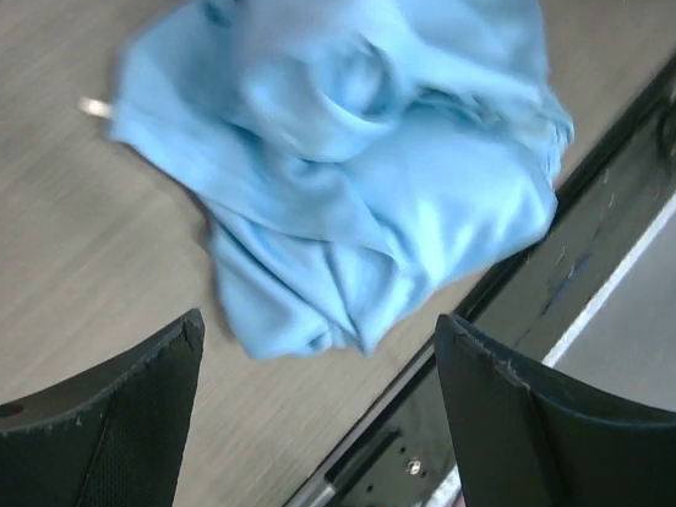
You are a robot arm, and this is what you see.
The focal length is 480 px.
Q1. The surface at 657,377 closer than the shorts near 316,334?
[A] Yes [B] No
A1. [B] No

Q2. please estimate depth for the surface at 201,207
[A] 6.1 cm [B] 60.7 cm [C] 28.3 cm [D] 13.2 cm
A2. [C] 28.3 cm

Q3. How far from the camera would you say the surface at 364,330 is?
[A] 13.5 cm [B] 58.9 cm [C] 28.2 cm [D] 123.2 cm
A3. [C] 28.2 cm

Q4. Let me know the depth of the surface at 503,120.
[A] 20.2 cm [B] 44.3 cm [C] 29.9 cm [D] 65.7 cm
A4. [C] 29.9 cm

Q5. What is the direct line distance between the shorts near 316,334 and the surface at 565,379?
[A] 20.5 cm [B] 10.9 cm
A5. [A] 20.5 cm

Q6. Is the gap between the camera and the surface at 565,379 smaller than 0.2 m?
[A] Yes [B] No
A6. [A] Yes

